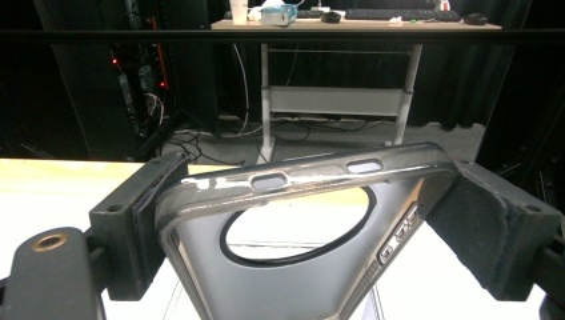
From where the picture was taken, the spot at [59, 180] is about 0.38 m away.
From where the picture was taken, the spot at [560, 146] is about 0.96 m away.
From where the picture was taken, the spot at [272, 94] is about 1.64 m away.
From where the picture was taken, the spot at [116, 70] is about 1.50 m away.
